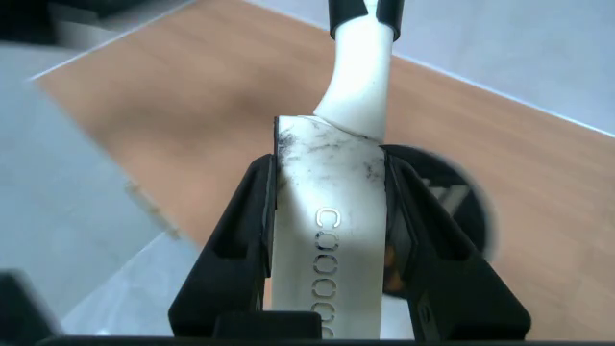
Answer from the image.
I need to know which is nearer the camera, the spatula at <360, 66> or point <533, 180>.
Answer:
The spatula at <360, 66>.
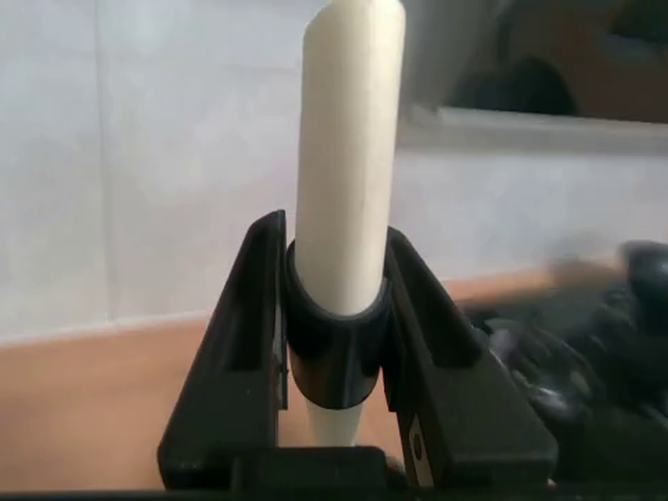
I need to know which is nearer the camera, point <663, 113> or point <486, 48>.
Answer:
Point <486, 48>.
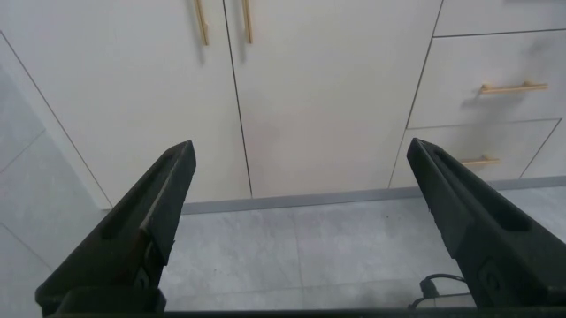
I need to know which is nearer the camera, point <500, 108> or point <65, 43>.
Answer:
Point <65, 43>.
